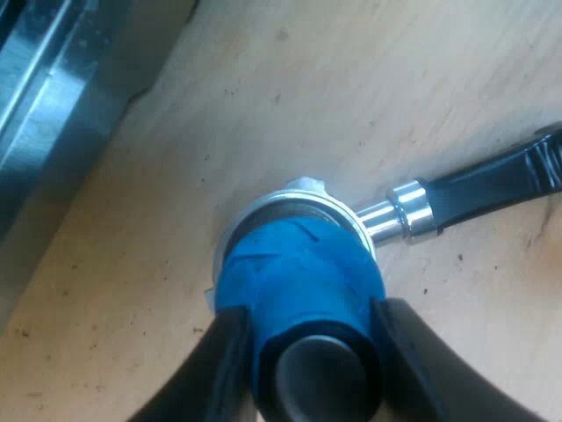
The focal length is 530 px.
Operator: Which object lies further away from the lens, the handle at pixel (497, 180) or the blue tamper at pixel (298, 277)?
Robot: the handle
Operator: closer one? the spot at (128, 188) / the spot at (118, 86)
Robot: the spot at (118, 86)
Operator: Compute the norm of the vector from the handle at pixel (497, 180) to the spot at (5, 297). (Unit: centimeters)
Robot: approx. 19.0 centimetres
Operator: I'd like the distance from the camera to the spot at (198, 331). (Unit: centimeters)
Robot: approx. 22.7 centimetres
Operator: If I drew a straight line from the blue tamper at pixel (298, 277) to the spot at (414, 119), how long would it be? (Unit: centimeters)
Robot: approx. 13.5 centimetres
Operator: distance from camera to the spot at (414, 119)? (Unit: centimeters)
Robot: approx. 23.6 centimetres
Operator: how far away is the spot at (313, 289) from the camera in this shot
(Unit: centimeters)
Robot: approx. 11.8 centimetres
